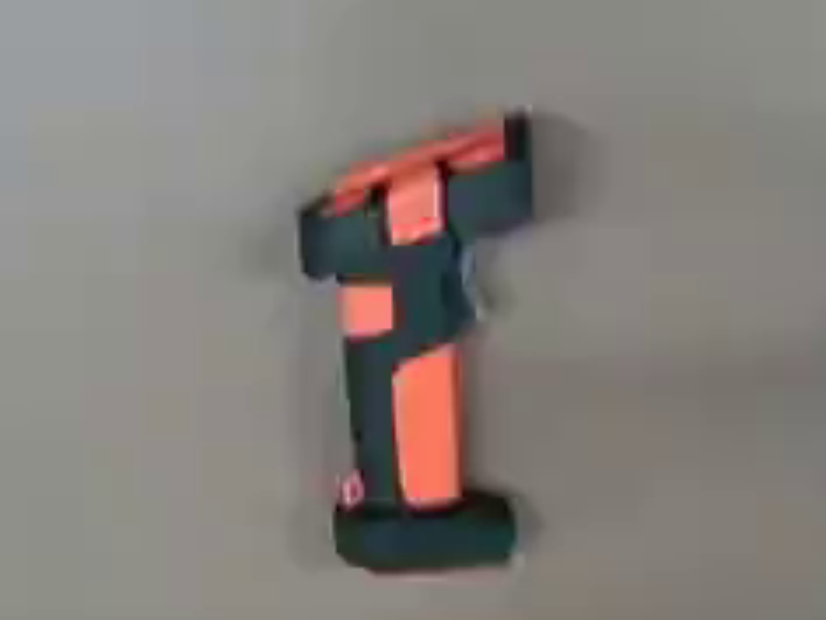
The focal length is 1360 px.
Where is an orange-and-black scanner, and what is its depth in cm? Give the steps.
Pixel: (400, 218)
Edges: (412, 149), (431, 569)
Apparent size = sqrt((431 - 412)^2 + (569 - 149)^2) = 420 px
Real size ≈ 18.2 cm
Depth = focal length * real size / apparent size = 1360 * 18.2 / 420 = 58.9 cm
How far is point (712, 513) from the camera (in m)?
0.61
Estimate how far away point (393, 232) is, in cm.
54.9
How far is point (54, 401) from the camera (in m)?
0.61
